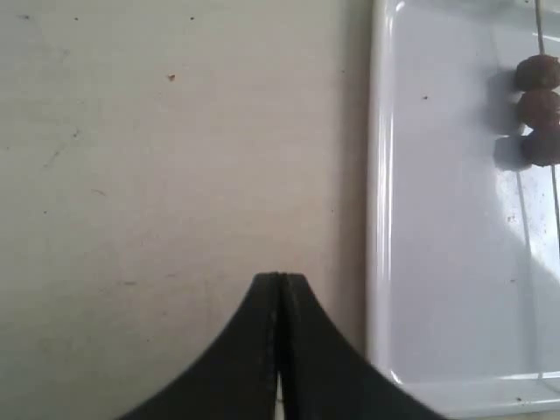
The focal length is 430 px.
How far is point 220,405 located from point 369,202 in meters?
0.197

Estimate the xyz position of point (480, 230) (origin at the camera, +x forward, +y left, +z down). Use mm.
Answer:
(269, -125, 24)

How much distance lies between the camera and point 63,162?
20.4cm

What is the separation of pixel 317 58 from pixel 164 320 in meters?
0.164

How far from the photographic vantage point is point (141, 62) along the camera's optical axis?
0.719ft

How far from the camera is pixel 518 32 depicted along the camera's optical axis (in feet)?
0.965

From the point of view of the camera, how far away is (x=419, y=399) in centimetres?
24.4

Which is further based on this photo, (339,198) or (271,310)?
(339,198)

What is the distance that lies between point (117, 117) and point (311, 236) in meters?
0.117

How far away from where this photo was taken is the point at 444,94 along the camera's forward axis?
271mm

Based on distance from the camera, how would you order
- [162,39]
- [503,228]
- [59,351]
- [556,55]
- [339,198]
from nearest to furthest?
[59,351]
[162,39]
[339,198]
[503,228]
[556,55]

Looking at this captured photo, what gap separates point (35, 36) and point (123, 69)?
4.1 centimetres

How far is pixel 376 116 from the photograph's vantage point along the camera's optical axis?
0.251 metres

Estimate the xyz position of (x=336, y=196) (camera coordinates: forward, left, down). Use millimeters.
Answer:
(243, -33, 3)

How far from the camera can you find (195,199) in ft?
0.721

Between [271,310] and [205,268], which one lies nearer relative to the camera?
[271,310]

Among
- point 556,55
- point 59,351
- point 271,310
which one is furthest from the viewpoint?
point 556,55

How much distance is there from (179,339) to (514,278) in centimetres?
20.6

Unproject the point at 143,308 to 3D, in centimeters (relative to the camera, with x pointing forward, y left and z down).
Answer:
(20.7, 6.5, 5.6)

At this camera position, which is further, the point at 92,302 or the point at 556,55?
the point at 556,55

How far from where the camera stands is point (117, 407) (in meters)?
0.200

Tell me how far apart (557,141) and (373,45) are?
0.409 feet

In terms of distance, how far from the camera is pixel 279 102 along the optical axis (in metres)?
0.239
